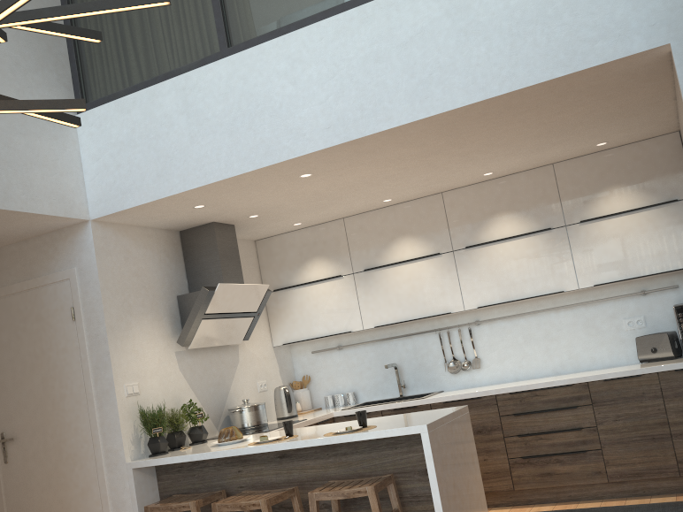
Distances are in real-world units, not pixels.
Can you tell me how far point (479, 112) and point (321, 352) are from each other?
3298 mm

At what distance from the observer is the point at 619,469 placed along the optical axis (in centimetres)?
533

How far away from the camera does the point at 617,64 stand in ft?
12.5

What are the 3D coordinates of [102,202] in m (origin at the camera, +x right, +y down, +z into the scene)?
(-1.52, -0.34, 4.95)

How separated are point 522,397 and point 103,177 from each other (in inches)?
128

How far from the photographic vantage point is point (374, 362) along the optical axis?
22.0ft

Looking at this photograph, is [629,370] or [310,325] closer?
[629,370]

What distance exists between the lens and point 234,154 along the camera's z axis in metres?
4.56

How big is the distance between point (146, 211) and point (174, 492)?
1.80m

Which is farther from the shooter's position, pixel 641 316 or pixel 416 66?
pixel 641 316

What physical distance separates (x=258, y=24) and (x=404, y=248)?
2367mm

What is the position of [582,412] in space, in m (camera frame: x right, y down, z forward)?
(1.66, 1.08, 5.44)

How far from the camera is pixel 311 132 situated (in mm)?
4358

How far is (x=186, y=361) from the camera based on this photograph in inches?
220

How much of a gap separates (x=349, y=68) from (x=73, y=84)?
1977 millimetres

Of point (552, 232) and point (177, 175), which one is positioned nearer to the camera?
point (177, 175)

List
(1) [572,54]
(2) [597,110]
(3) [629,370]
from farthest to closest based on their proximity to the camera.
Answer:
1. (3) [629,370]
2. (2) [597,110]
3. (1) [572,54]

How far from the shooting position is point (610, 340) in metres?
5.95

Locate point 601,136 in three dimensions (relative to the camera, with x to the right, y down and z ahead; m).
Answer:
(1.71, -0.79, 5.28)

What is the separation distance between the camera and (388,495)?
14.1 feet

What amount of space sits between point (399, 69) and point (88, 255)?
7.56 feet

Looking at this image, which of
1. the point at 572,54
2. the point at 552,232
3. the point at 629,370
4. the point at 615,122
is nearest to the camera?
the point at 572,54

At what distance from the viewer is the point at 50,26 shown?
2.07 meters
